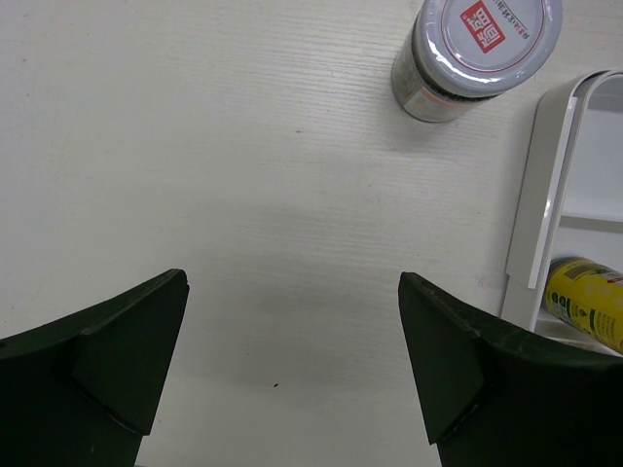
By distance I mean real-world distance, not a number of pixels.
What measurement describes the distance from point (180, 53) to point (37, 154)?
139 mm

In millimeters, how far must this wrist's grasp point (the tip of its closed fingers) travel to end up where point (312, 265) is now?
140

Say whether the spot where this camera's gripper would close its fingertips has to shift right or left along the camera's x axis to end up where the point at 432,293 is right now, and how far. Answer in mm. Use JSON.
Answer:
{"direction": "right", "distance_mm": 45}

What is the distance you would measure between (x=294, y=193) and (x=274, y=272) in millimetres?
63

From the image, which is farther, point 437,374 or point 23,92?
point 23,92

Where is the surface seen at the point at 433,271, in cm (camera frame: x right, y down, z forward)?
(9.6, 2.6, 28.1)

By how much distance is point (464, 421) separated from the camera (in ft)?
0.29

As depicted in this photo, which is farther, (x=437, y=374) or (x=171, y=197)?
(x=171, y=197)

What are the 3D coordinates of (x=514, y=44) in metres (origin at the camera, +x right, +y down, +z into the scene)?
(0.093, -0.086, 0.168)

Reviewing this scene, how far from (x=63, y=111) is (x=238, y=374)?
0.802 ft

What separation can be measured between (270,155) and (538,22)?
0.570 ft

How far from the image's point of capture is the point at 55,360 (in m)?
0.07

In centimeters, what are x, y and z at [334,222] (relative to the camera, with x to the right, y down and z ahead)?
(2.2, -1.1, 28.2)

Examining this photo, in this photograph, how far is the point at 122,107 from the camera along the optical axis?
28.3cm

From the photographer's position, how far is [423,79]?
0.631ft

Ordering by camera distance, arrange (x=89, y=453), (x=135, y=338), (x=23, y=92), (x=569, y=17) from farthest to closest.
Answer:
(x=23, y=92), (x=569, y=17), (x=135, y=338), (x=89, y=453)

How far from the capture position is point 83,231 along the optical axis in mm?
301

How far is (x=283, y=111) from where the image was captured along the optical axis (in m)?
0.27

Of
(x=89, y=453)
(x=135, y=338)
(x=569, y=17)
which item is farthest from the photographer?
(x=569, y=17)

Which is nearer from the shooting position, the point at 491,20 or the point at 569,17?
the point at 491,20

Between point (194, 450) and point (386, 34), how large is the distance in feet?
1.18

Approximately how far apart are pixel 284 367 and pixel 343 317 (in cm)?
6.3

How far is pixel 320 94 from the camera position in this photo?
269 mm

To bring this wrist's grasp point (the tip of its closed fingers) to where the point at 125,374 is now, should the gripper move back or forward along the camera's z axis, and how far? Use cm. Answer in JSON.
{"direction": "back", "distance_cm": 4.8}

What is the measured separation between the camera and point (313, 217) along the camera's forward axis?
0.927 feet

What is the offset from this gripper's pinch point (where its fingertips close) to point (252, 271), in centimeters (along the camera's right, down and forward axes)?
(-3.4, 1.0, 14.4)

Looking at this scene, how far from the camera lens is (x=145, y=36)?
10.75 inches
